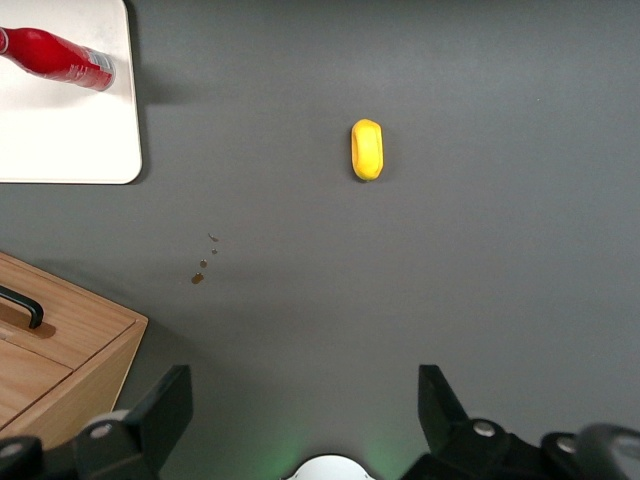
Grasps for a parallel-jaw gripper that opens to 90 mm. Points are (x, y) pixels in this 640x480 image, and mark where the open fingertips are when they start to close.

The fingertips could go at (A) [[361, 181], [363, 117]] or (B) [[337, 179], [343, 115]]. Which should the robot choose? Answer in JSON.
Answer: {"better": "A", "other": "misses"}

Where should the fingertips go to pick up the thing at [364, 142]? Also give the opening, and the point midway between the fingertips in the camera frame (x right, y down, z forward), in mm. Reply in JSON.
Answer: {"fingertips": [[345, 151], [387, 148]], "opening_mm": 60, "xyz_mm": [59, -129, 552]}

